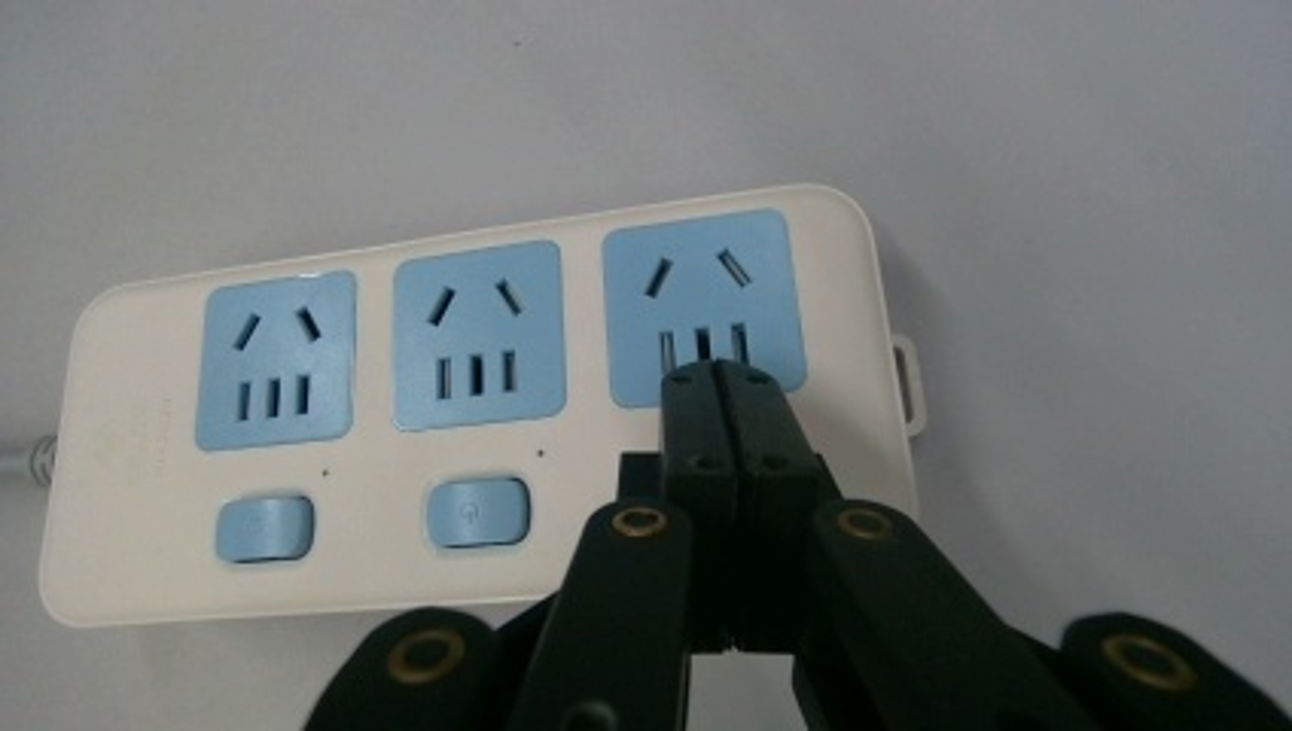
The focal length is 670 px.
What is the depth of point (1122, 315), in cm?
13.2
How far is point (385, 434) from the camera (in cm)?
12.3
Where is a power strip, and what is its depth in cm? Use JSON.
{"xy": [358, 418], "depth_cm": 12.4}
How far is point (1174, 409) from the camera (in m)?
0.127
